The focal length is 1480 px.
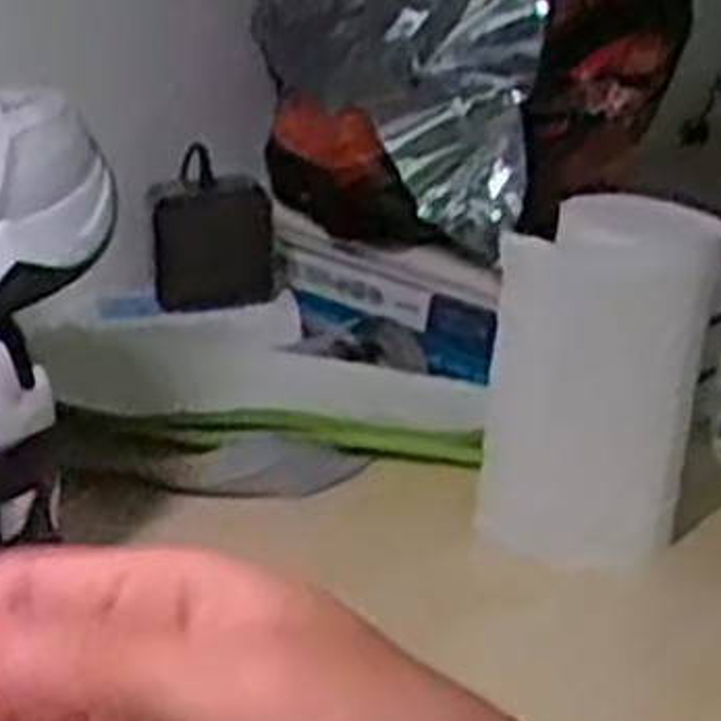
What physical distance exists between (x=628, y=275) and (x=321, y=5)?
0.30 meters

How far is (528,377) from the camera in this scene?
0.62m

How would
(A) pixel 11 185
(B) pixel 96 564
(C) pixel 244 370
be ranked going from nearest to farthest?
(B) pixel 96 564, (A) pixel 11 185, (C) pixel 244 370

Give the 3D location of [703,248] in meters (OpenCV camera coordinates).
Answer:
(0.134, -0.043, 0.605)

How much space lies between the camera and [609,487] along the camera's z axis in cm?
62.6

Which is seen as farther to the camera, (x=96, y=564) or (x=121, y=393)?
(x=121, y=393)

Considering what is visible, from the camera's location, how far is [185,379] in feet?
2.45

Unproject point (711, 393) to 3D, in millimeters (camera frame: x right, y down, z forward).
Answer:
(168, 17, 733)

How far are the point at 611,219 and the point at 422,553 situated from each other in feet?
0.55

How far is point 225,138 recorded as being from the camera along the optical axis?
36.73 inches

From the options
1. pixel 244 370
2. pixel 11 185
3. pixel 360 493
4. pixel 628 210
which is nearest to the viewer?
pixel 11 185

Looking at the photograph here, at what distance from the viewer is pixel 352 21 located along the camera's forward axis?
0.87 m

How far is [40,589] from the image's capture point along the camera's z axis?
0.968 ft

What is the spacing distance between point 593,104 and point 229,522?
0.32 meters

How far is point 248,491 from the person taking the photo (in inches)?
26.65

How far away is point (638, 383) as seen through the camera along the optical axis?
61.5 centimetres

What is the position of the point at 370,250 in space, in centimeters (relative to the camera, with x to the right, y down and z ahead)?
(0.5, -6.0, 83.2)

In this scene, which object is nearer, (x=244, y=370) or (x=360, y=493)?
(x=360, y=493)

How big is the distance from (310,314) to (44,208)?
1.105ft

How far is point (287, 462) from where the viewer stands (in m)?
0.67

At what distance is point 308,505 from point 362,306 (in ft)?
0.61

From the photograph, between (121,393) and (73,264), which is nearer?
(73,264)
